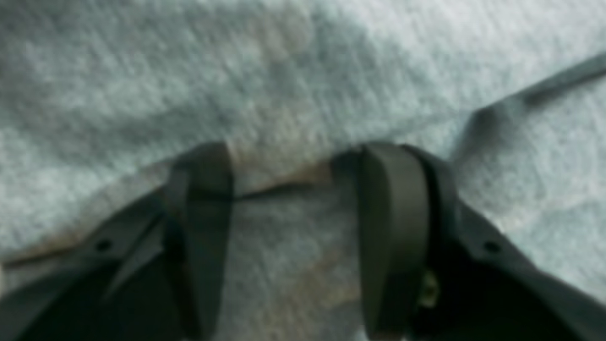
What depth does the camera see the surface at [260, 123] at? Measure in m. 0.097 m.
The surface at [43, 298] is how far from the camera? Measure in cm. That's 6.3 cm.
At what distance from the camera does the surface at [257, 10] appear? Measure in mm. Roughly 93 mm from the viewpoint.
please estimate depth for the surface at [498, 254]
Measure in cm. Its depth is about 7.5 cm.
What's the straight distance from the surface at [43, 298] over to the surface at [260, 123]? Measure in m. Around 0.051 m.
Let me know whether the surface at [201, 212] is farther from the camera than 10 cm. No.
